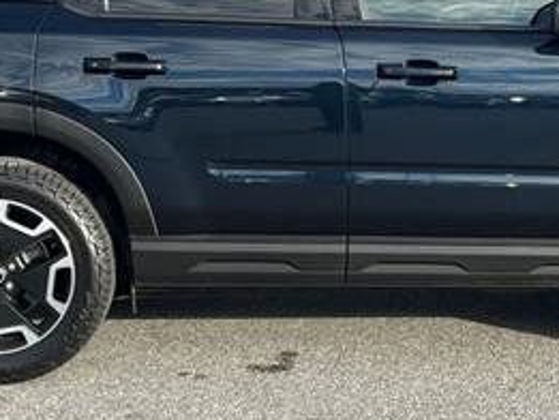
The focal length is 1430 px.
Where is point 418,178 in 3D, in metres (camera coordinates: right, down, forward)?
(0.47, -0.10, 4.80)

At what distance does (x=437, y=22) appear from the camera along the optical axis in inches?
190

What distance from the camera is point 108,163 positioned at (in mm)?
4874

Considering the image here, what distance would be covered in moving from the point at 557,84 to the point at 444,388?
1116 mm

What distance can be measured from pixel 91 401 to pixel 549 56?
1.93 meters

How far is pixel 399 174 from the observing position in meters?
4.80

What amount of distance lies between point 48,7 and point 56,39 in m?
0.14

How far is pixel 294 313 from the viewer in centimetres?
573

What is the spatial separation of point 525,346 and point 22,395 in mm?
1815

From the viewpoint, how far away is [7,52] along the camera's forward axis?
485 centimetres

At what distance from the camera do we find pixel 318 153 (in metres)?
4.80

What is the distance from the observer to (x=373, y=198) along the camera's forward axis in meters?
4.83

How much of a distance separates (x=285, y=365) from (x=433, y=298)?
0.94 m

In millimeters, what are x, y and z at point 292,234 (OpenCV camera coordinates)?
(45, 84, 4921)

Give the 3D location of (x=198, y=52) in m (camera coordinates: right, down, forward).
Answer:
(-0.27, -0.53, 4.79)

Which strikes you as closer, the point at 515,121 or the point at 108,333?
the point at 515,121

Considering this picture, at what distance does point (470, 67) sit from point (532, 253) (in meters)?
0.68

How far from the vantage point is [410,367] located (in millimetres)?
5141

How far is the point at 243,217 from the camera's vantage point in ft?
16.1
